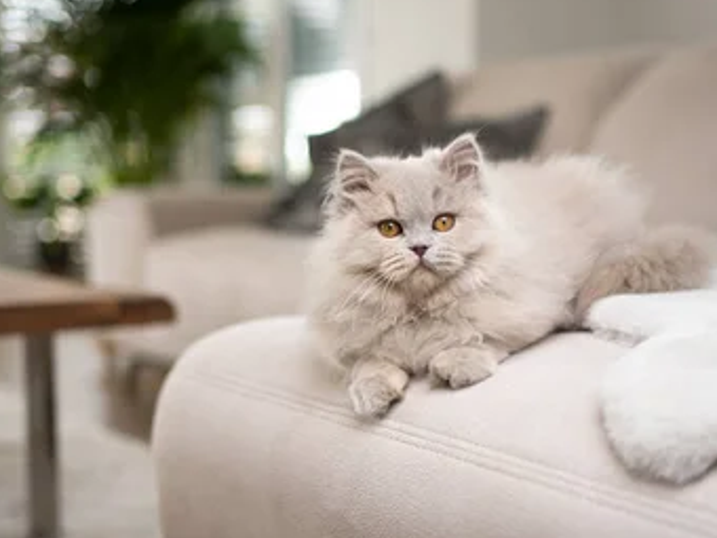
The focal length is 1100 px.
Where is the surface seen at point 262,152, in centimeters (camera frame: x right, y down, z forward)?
(-46, -55, 525)

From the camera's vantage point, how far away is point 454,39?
3.76 meters

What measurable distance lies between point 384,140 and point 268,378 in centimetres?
148

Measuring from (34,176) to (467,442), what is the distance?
188 inches

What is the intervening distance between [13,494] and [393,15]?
8.20 ft

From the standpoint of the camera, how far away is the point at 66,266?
5.03 meters

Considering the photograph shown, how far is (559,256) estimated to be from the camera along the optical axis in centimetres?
109

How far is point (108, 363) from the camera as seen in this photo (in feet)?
11.5

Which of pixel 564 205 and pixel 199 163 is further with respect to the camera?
pixel 199 163

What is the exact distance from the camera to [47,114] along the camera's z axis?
475 centimetres

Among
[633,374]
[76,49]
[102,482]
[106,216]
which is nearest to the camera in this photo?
[633,374]

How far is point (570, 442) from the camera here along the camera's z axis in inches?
32.0

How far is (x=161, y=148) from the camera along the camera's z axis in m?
4.62

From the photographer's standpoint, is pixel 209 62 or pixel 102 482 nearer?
pixel 102 482

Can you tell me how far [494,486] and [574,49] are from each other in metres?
3.23

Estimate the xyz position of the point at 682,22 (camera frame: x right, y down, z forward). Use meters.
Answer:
(1.04, -0.79, 3.64)

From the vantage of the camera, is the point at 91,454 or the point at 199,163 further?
the point at 199,163

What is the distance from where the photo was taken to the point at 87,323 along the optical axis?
5.50 ft

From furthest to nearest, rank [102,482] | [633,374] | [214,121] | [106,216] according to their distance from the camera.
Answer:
[214,121] → [106,216] → [102,482] → [633,374]

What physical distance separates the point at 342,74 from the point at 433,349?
3.87 meters

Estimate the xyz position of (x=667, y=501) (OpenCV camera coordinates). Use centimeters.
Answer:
(20, 15, 72)

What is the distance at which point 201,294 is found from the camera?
8.54 feet

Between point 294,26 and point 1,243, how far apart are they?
178 centimetres
